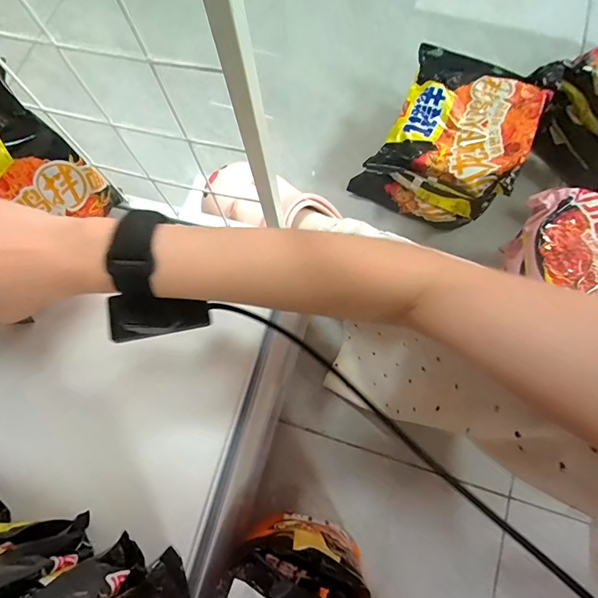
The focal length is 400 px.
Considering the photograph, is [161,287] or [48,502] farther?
[48,502]

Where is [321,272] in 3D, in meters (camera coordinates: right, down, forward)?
(0.013, -0.015, 0.234)

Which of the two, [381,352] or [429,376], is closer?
[429,376]

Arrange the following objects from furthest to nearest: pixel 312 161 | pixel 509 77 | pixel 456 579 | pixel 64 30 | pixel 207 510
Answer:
1. pixel 64 30
2. pixel 312 161
3. pixel 509 77
4. pixel 456 579
5. pixel 207 510

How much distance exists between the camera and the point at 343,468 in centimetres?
44.7

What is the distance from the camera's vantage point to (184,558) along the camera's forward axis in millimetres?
308

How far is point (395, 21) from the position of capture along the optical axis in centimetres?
62.2

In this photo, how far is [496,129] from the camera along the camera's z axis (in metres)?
0.42

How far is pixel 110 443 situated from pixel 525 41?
77.1 cm

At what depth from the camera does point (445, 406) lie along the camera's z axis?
31.4cm

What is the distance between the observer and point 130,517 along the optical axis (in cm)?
31.7

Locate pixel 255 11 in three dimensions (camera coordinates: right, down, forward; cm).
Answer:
(-7.0, -45.8, 63.7)

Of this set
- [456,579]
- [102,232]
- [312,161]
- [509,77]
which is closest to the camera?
[102,232]

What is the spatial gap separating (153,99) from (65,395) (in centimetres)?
42.2

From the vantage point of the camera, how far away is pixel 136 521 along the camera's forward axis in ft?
1.04

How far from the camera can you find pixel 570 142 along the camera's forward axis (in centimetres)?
51.8

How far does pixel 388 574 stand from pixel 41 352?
404 mm

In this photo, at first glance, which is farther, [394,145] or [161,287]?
[394,145]

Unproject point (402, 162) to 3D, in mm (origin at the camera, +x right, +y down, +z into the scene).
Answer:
(111, -147, 429)

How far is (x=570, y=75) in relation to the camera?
1.505 feet

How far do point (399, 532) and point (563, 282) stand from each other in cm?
30.0

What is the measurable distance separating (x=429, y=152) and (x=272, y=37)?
0.39 meters

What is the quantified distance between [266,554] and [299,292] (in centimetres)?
20.4
